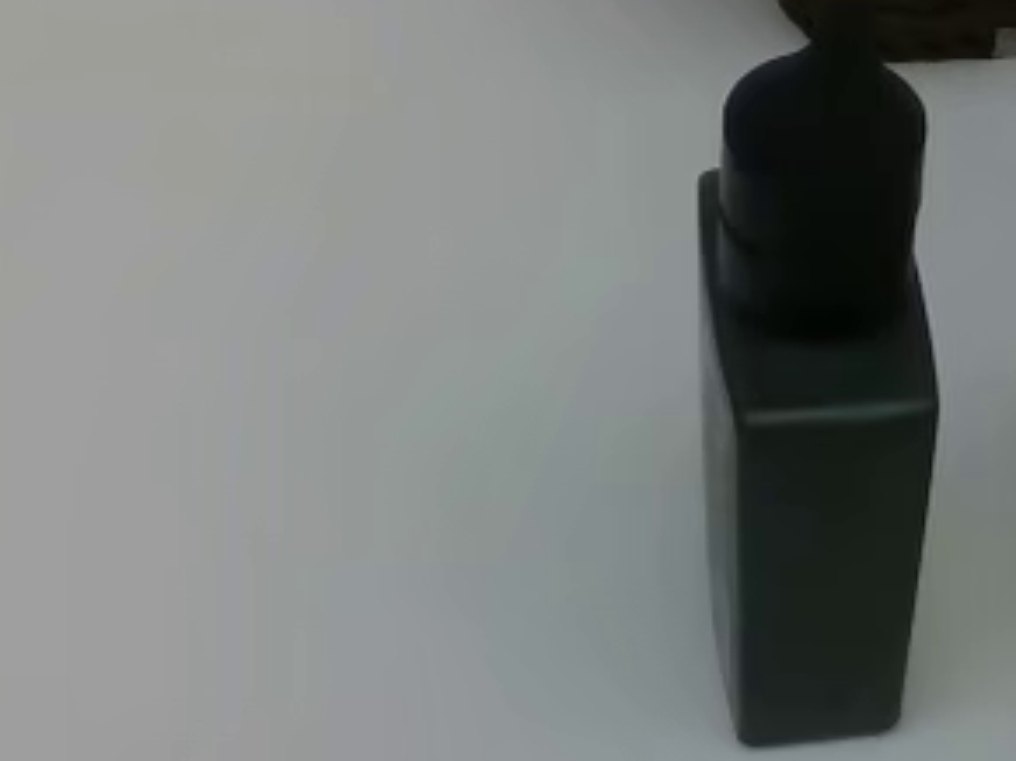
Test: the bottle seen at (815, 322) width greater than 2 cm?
Yes
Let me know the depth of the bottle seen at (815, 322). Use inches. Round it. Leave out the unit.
13
